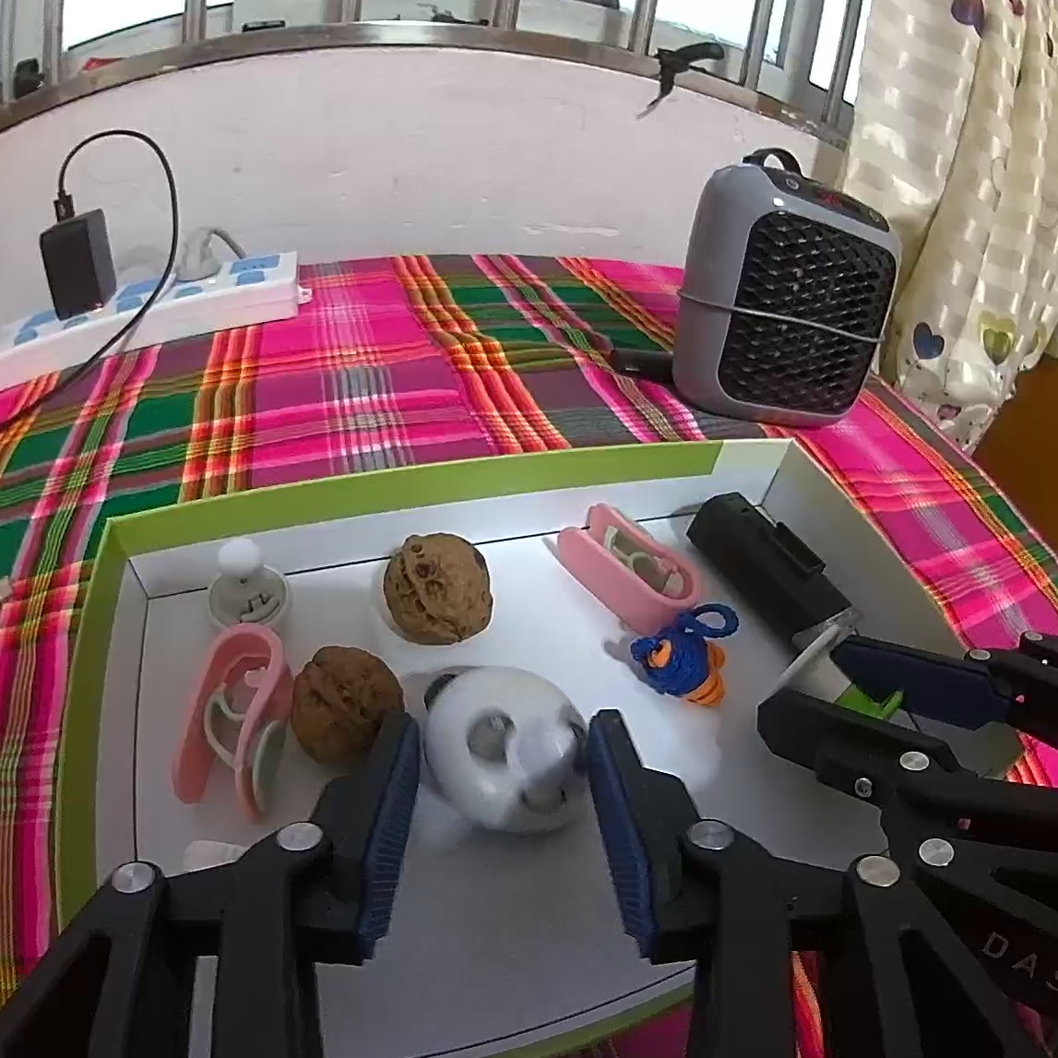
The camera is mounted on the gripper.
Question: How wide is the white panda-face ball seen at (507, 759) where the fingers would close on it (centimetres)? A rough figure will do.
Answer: Around 3 cm across.

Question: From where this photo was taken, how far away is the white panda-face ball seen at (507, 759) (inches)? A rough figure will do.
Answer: 4 in, roughly.

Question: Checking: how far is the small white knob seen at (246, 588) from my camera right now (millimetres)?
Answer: That's 141 mm.

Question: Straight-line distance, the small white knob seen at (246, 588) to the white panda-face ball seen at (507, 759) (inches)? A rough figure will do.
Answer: About 3 in, straight-line.

